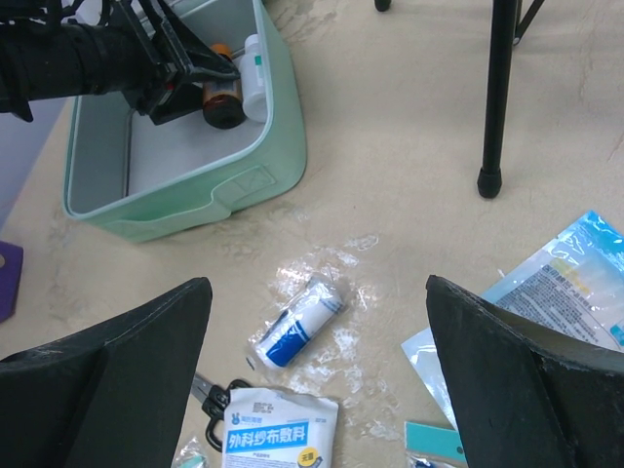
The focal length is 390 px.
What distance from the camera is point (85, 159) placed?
431 millimetres

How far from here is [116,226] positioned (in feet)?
1.312

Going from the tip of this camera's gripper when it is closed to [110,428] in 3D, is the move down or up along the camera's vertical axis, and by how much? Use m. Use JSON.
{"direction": "down", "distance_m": 0.022}

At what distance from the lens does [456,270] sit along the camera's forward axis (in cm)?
31.1

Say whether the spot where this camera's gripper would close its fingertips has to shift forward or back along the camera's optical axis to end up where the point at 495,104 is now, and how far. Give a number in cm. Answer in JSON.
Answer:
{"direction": "forward", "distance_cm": 10.0}

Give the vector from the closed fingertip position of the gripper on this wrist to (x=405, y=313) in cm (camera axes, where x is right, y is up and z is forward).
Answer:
(7.2, -4.2, 16.6)

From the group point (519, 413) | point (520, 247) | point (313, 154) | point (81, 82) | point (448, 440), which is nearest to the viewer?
point (519, 413)

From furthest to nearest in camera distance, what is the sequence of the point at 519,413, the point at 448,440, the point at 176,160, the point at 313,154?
the point at 176,160, the point at 313,154, the point at 448,440, the point at 519,413

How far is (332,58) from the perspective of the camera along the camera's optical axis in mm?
432

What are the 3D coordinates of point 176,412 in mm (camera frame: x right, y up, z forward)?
(-44, -53, 116)

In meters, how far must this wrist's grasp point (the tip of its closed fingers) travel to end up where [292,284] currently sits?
0.216

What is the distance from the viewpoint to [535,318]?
0.876ft

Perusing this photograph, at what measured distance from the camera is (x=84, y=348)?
0.078 meters

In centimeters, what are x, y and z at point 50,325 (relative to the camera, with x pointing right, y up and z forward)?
(-33.3, -10.5, 46.8)

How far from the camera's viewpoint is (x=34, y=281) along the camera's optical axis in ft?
1.657

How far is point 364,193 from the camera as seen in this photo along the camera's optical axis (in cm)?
36.4

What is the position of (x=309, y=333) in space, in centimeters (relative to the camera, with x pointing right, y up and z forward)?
(-0.8, -7.7, 31.6)

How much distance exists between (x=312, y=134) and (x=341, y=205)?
3.69 inches

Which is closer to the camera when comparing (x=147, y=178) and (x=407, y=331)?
(x=407, y=331)

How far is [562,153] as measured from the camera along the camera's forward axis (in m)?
0.308

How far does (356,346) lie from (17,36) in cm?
35.7

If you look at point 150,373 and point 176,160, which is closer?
point 150,373

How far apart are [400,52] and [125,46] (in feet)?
0.878

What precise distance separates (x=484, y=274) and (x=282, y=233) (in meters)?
0.189

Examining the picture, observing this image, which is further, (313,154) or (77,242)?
(77,242)

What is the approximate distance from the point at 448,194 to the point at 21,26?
0.364 m

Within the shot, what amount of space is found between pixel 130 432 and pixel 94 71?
0.341 m
